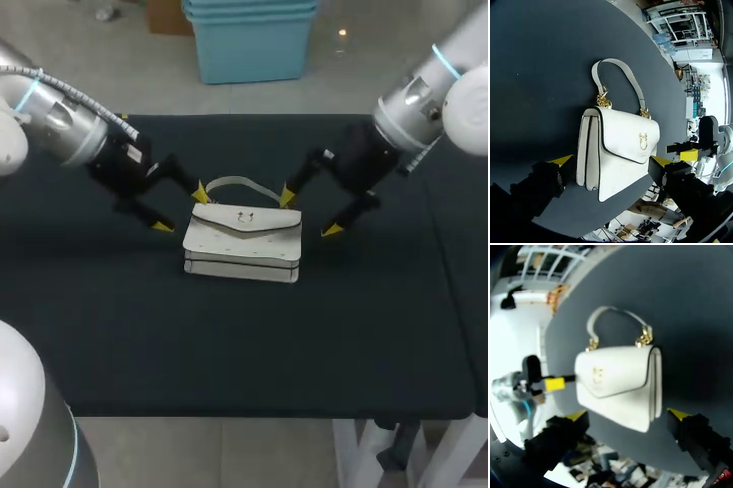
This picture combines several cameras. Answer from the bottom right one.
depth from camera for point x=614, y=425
283 mm
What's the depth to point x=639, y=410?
142 mm
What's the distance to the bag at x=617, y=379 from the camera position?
161 mm
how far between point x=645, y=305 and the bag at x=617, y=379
143 mm
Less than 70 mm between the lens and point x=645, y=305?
no
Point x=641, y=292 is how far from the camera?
170 mm
